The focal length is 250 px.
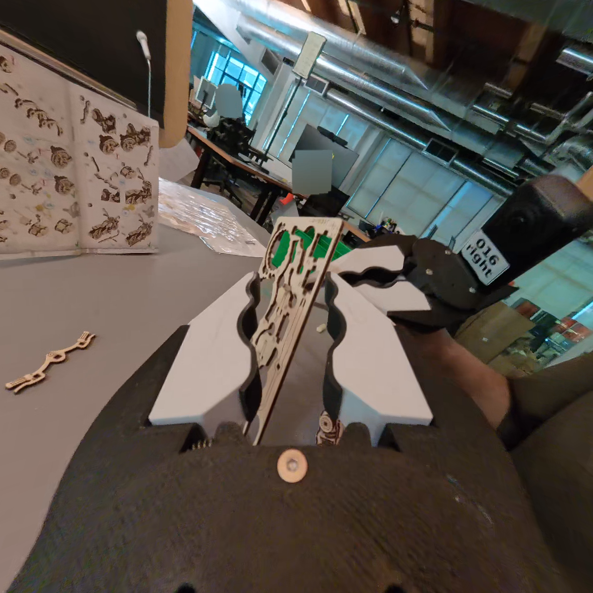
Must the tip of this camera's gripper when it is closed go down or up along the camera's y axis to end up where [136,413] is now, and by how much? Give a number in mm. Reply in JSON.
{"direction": "down", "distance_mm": 44}

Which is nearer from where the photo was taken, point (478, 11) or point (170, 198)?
point (170, 198)

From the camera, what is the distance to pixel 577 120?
8.845 ft

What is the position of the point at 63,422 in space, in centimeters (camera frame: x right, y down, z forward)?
(-14.7, 8.0, 15.7)

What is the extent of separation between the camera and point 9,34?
0.674 ft

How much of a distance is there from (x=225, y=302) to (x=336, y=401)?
0.06m

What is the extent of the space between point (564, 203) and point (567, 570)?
9.83 inches

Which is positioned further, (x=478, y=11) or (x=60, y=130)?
(x=478, y=11)

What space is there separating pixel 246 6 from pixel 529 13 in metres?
5.04

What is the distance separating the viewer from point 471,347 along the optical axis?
11.791 ft

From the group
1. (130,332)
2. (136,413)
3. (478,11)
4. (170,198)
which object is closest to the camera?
(136,413)

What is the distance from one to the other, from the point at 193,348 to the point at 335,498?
59 millimetres

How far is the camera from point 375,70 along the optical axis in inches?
161.77

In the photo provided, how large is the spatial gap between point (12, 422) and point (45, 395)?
0.02m

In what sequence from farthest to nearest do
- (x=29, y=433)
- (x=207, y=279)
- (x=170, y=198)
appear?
(x=170, y=198) > (x=207, y=279) > (x=29, y=433)

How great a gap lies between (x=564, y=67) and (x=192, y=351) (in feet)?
14.75

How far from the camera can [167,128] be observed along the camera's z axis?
34.3cm

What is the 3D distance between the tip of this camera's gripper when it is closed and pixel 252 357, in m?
0.08

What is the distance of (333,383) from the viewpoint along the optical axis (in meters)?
0.07

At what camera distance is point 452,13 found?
293.7cm

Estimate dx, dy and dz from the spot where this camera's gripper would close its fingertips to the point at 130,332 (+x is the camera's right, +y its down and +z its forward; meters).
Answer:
(-0.156, 0.048, 0.081)

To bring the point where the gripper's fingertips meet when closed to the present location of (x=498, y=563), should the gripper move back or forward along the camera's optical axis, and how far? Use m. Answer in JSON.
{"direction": "back", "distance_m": 0.114}

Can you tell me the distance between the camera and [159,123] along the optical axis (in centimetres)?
33.0

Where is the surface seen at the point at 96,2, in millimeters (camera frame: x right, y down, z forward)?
(-201, -295, 250)

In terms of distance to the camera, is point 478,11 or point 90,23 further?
point 478,11

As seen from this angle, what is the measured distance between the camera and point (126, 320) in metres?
0.24

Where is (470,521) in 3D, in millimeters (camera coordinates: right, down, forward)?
(30, 39, 43)
